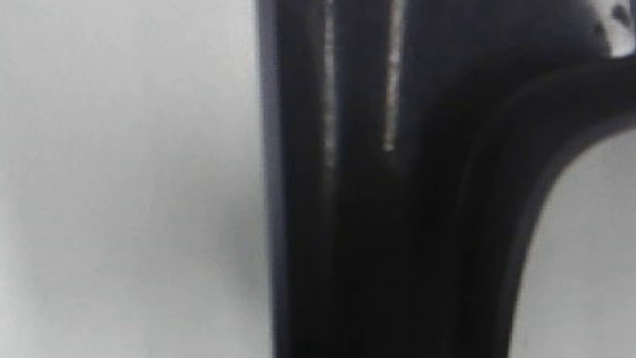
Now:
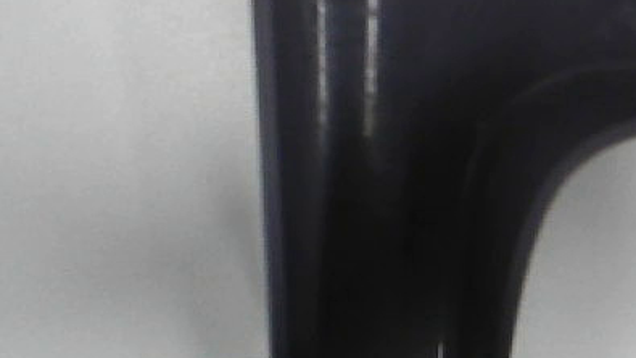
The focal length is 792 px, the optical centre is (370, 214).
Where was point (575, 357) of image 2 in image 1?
out of view
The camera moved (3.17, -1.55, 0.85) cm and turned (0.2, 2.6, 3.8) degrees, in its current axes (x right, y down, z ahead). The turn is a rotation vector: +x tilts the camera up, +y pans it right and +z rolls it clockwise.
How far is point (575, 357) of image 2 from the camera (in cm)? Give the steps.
Same point in image 1: out of view, so can't triangulate
Depth by eye ≈ 16.1 cm
